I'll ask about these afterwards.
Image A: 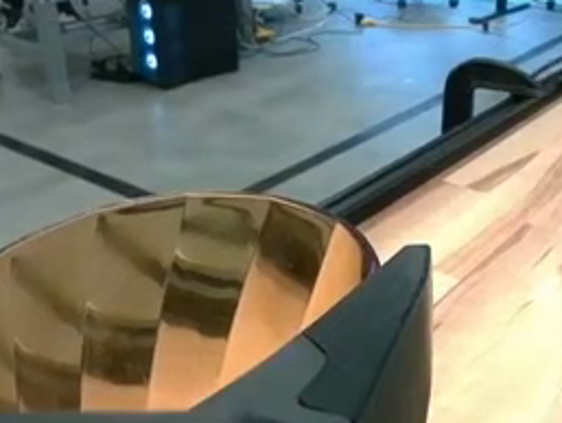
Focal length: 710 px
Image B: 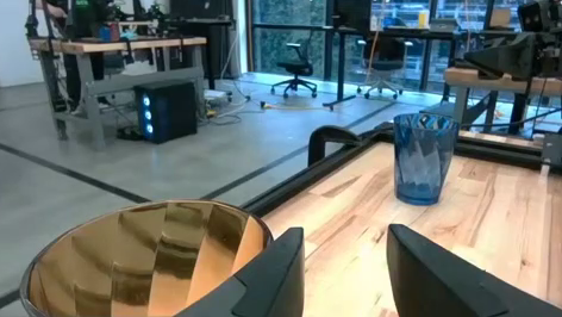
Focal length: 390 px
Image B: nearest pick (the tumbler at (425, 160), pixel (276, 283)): Pixel (276, 283).
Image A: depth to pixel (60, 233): 0.6 feet.
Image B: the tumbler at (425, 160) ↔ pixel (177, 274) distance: 1.3 feet.
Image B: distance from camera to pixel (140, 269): 0.6 feet.
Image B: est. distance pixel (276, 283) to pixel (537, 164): 2.4 feet.
